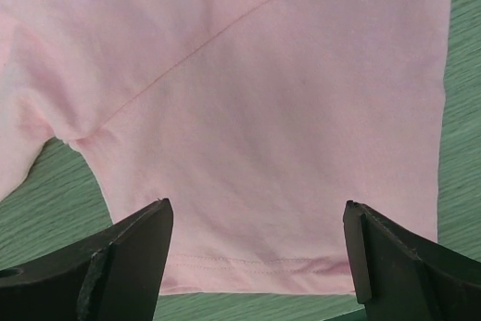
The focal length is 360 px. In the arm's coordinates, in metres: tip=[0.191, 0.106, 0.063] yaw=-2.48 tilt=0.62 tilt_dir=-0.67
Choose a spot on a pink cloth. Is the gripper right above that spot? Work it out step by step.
Pink cloth: pixel (257, 87)
Where the gripper would land: (275, 178)
Gap right in the image ≈ -0.010 m
Gap up in the image ≈ 0.048 m
Image right, in the arm's axes = (cos(yaw), sin(yaw)) = (cos(-2.48), sin(-2.48)) = (-0.789, -0.614)
Image up, in the arm's axes = (-sin(yaw), cos(yaw)) = (0.614, -0.789)
Move = gap right × image right + gap up × image up = -0.010 × (-0.789, -0.614) + 0.048 × (0.614, -0.789) = (0.037, -0.032) m
New position = tip + move = (0.191, 0.106) + (0.037, -0.032) = (0.228, 0.074) m
Distance to move = √(0.037² + (-0.032)²) = 0.049 m
Lined up (within 0.02 m)? 0.049 ≥ 0.02, so no
